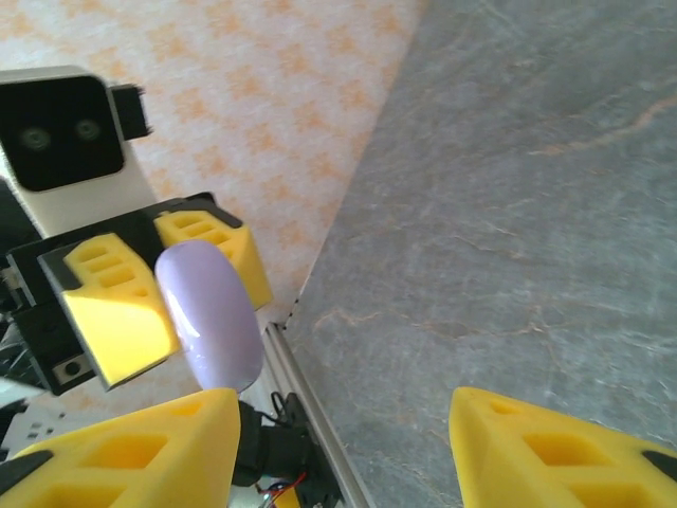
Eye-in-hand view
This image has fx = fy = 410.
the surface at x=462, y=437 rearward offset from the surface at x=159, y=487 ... 29 millimeters.
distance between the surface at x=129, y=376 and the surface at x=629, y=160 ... 355 millimeters.
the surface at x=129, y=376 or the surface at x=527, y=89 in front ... The surface at x=129, y=376.
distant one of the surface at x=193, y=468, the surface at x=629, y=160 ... The surface at x=629, y=160.
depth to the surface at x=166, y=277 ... 118 millimeters.
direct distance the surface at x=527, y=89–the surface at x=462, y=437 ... 432 millimeters.
